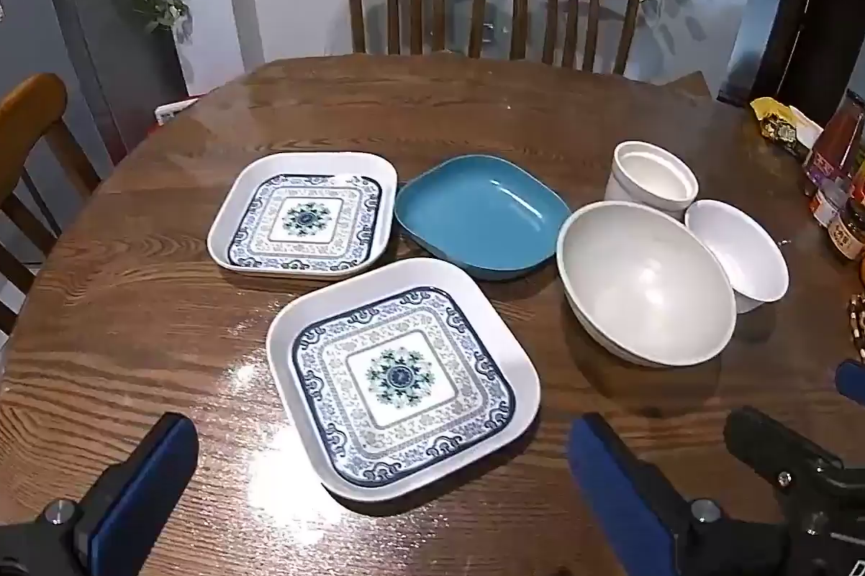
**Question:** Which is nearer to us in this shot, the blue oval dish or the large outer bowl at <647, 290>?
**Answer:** The large outer bowl

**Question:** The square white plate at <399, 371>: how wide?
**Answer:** 14.9 centimeters

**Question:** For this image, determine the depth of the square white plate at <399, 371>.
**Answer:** 27.4 centimeters

